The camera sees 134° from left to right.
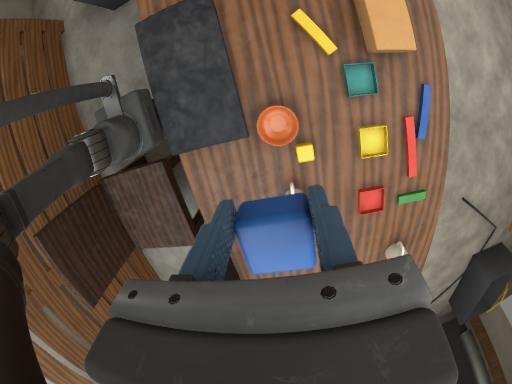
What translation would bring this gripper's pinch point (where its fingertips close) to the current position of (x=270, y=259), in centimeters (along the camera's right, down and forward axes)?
(-0.1, 3.9, -0.4)

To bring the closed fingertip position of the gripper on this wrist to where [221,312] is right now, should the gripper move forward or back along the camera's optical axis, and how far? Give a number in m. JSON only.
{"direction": "back", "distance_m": 0.096}

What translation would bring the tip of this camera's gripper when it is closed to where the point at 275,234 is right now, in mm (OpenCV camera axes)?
(1, 19, -15)

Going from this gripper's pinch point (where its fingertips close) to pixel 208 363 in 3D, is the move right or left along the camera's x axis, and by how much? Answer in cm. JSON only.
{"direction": "left", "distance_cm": 2.3}

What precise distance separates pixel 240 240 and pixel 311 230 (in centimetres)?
4.8

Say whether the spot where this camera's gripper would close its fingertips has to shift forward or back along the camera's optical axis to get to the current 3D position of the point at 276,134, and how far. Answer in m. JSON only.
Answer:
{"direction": "forward", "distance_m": 0.498}

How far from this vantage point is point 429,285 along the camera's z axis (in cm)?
202.8

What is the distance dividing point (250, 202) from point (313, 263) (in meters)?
0.064

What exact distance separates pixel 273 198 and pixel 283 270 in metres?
0.054

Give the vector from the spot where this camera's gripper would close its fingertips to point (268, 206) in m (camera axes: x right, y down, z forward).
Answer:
(-0.003, 0.001, -0.006)

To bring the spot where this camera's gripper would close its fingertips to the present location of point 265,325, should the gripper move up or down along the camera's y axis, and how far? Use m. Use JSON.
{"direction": "down", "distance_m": 0.027}

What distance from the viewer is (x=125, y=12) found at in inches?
41.34

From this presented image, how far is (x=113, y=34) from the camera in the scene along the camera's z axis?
1.135 metres

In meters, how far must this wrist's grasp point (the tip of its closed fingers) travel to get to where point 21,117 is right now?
0.566

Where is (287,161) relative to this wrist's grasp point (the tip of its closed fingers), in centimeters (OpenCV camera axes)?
(9.1, -10.7, 54.7)

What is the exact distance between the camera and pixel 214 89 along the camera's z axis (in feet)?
1.969

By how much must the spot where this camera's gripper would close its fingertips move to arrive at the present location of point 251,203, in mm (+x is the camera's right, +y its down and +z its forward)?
(-14, 0, 4)

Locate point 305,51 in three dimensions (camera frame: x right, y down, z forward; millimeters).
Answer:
(143, -406, 534)

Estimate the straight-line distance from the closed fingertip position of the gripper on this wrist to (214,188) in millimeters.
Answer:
641

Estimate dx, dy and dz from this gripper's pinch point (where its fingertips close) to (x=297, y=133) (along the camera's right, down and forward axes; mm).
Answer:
(117, -190, 500)
